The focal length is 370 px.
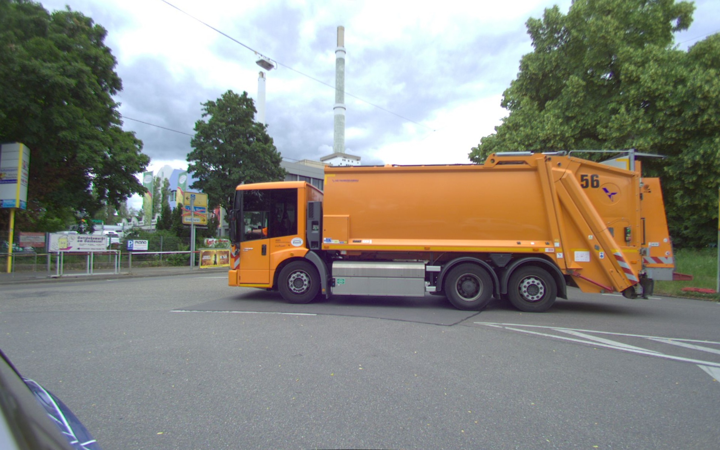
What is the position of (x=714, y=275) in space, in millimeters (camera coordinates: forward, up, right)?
(7644, -1036, 7361)

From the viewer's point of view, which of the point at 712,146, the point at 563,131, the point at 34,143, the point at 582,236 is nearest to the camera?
the point at 582,236

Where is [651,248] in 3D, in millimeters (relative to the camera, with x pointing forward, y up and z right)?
(7578, -493, 6018)

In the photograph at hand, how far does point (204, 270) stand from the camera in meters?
18.0

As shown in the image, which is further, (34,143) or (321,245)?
(34,143)

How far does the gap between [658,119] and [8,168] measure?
81.3 feet

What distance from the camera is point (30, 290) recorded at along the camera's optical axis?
34.8 ft

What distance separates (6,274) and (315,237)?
1408 centimetres

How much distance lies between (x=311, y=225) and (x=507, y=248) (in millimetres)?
4385

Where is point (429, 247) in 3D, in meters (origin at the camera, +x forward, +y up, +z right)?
(8.20, -0.50, 1.64)

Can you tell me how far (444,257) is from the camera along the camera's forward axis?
8.41m

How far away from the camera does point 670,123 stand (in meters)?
13.0

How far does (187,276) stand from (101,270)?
475 cm

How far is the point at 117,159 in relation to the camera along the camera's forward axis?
705 inches

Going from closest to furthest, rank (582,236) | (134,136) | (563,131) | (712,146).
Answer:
(582,236), (712,146), (563,131), (134,136)

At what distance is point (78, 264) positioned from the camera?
676 inches

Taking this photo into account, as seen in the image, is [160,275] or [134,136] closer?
[160,275]

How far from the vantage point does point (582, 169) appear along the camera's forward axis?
7.83 meters

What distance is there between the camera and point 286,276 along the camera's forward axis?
28.8 feet

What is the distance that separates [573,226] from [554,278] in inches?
44.2

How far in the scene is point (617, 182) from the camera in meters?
7.79

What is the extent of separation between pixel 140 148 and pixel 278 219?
1453cm
